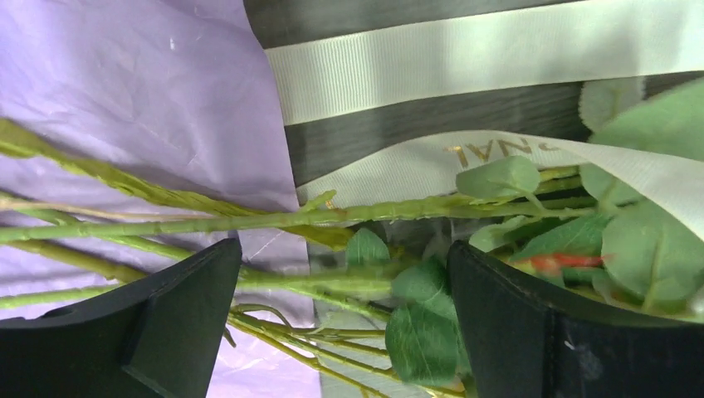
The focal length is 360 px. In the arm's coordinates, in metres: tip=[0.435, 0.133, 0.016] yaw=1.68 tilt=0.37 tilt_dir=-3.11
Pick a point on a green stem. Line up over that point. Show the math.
Green stem: at (25, 300)
Spot straight below the gripper: (340, 246)
Gap right in the image: about -0.135 m
Gap up in the image: about -0.022 m
Image right, in the arm's axes = (cos(yaw), sin(yaw)) = (cos(1.68), sin(1.68)) = (-0.109, 0.994)
Image up, in the arm's axes = (-sin(yaw), cos(yaw)) = (-0.994, -0.109)
Move = gap right * image right + gap up * image up = -0.135 * (-0.109, 0.994) + (-0.022) * (-0.994, -0.109) = (0.037, -0.132) m
Goal = tip + move = (0.435, 0.133) + (0.037, -0.132) = (0.472, 0.001) m
Length of the move = sqrt(0.037^2 + (-0.132)^2) = 0.137 m
Lined up before moving (within 0.02 m)? 0.137 >= 0.02, so no
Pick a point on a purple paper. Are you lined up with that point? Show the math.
Purple paper: at (138, 78)
Spot straight below the gripper: (340, 246)
Gap right in the image: about -0.057 m
Gap up in the image: about 0.070 m
Image right, in the arm's axes = (cos(yaw), sin(yaw)) = (cos(1.68), sin(1.68)) = (-0.109, 0.994)
Image up, in the arm's axes = (-sin(yaw), cos(yaw)) = (-0.994, -0.109)
Move = gap right * image right + gap up * image up = -0.057 * (-0.109, 0.994) + 0.070 * (-0.994, -0.109) = (-0.063, -0.064) m
Goal = tip + move = (0.435, 0.133) + (-0.063, -0.064) = (0.372, 0.069) m
Length of the move = sqrt((-0.063)^2 + (-0.064)^2) = 0.090 m
Lined up (within 0.02 m)? 0.090 >= 0.02, so no
